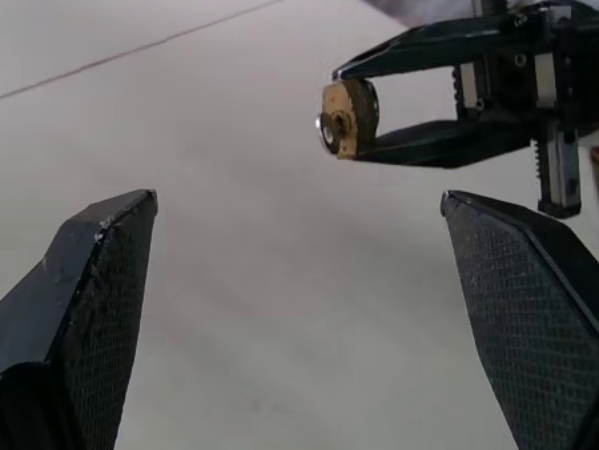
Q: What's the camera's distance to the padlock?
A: ~7.0in
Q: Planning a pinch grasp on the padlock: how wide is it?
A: ~0.8in
